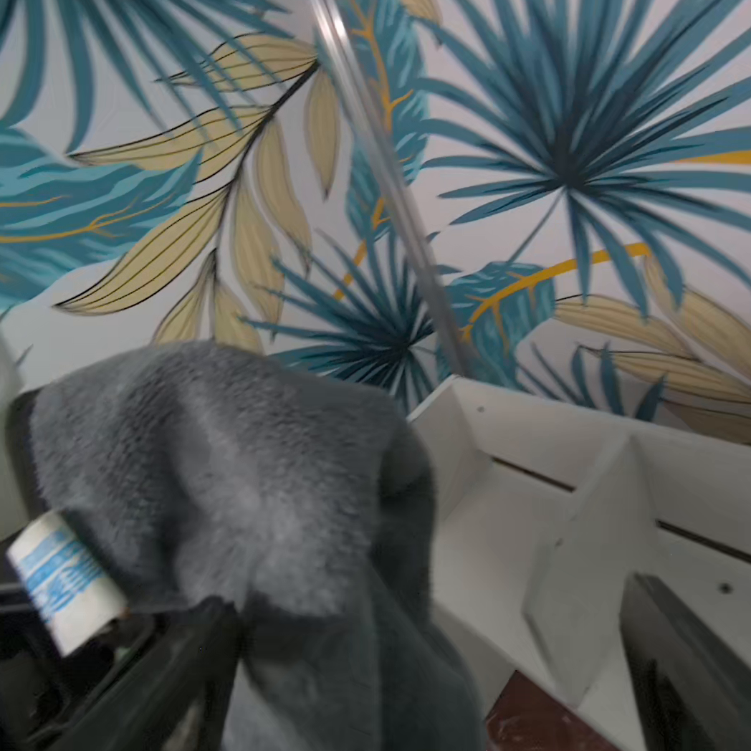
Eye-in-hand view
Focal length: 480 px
[request] Please estimate the real-world length of the white tag, taking its longest visible dimension. In cm, please.
[reply] About 2.7 centimetres.
[request] Estimate the distance from the camera to the white tag. In cm, please.
[reply] About 9.8 centimetres.
